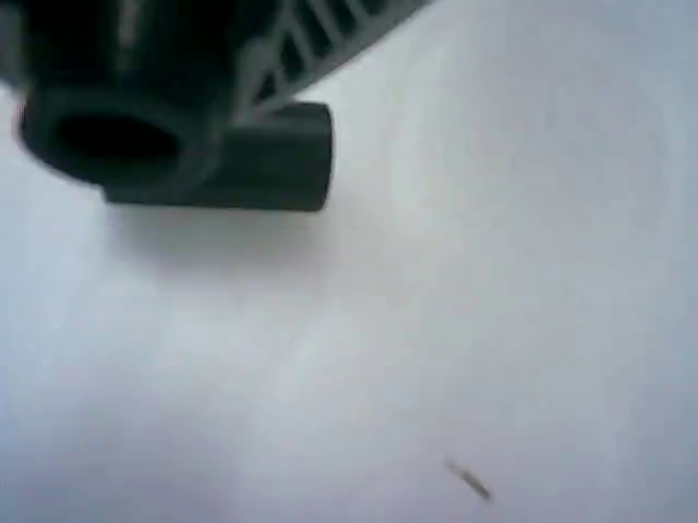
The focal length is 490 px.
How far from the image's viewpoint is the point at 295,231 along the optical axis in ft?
0.649

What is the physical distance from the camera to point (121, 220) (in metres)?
0.194

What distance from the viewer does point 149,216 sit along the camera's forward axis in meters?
0.194

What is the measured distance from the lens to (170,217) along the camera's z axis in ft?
0.637

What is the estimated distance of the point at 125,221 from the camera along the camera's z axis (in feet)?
0.638

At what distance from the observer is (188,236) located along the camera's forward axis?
197 mm

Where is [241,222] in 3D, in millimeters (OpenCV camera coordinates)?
(-47, -16, 196)

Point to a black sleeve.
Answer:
[217,165]

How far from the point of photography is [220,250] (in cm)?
19.9

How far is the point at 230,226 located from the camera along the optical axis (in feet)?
0.644
